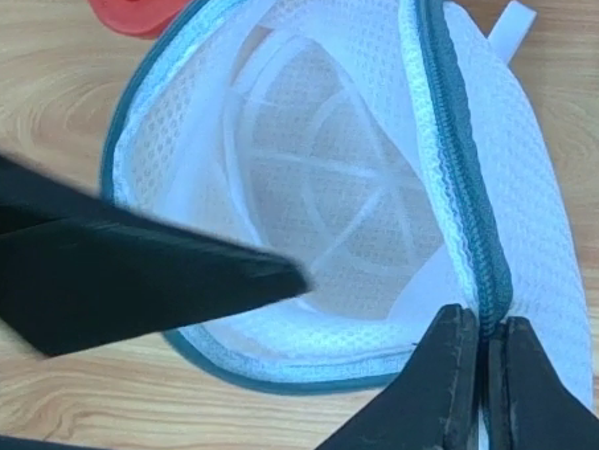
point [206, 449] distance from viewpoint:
18.1 in
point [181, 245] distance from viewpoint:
8.6 in
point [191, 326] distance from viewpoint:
9.4 in
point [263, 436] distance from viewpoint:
17.6 in
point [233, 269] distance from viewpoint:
8.9 in
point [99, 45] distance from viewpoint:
18.1 in
